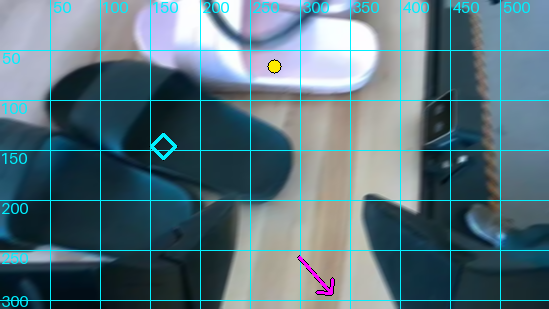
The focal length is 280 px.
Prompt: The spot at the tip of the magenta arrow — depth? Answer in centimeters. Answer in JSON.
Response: {"answer_cm": 24.7}

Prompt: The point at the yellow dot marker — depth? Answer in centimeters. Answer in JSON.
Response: {"answer_cm": 30.0}

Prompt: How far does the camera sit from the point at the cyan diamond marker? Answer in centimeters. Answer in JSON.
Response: {"answer_cm": 25.7}

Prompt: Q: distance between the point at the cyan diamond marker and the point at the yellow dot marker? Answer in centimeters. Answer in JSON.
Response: {"answer_cm": 14.2}

